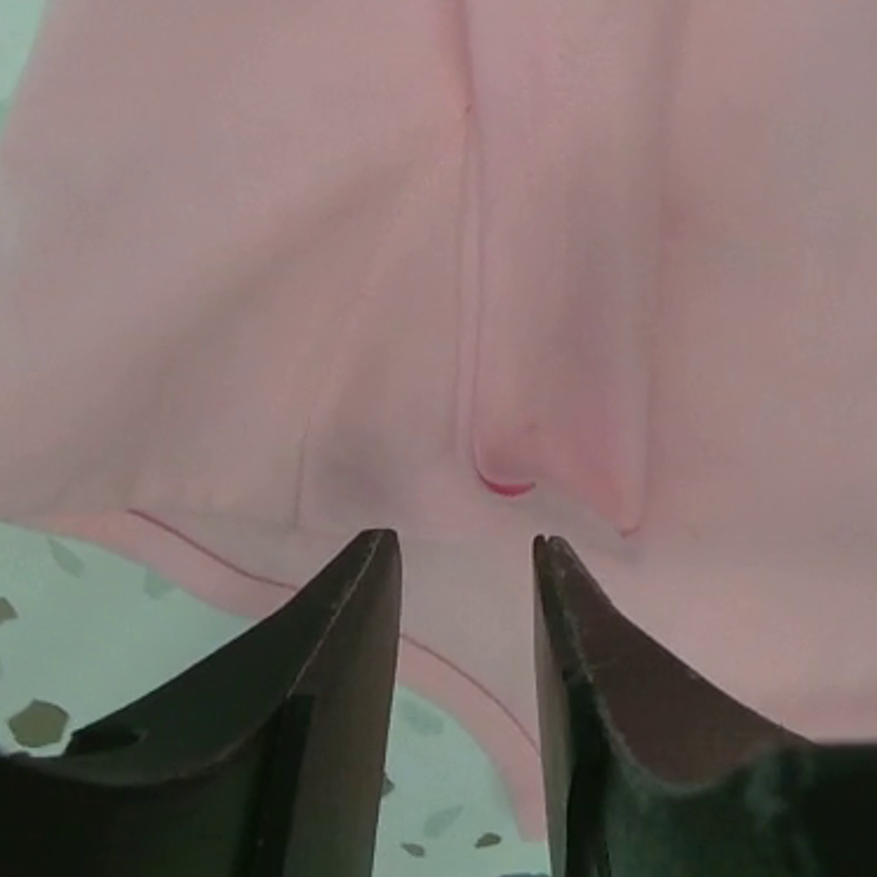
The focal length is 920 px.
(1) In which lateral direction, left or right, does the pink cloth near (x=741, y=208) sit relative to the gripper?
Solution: Right!
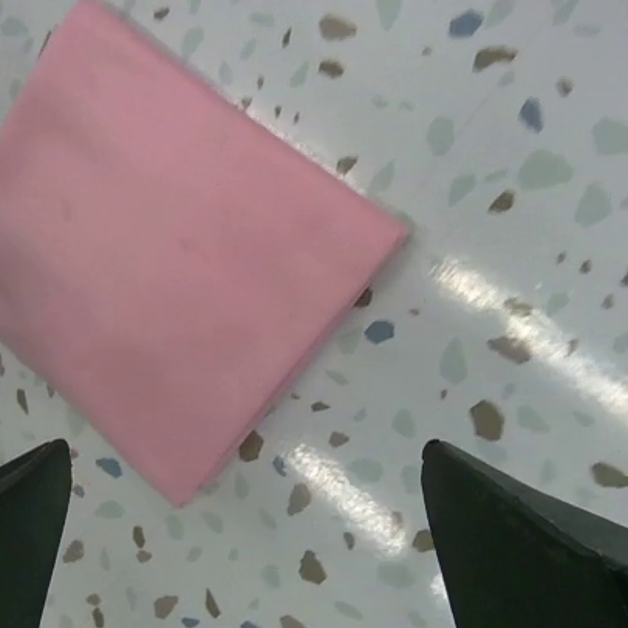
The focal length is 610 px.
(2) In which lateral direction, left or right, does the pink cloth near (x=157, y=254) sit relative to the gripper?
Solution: Left!
